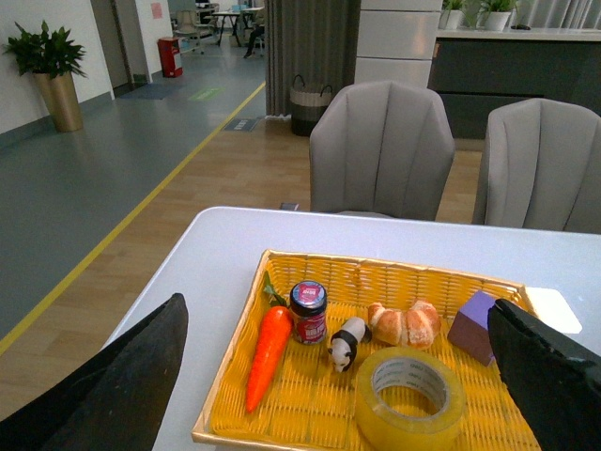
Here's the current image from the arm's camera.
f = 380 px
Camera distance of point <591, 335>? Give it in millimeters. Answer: approximately 530 millimeters
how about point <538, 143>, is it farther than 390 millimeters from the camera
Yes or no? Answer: yes
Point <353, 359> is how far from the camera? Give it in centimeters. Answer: approximately 46.2 centimeters
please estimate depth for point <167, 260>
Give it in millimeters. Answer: approximately 698 millimeters
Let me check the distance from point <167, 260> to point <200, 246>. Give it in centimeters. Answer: approximately 6.9 centimeters
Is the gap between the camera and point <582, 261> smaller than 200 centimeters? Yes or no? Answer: yes
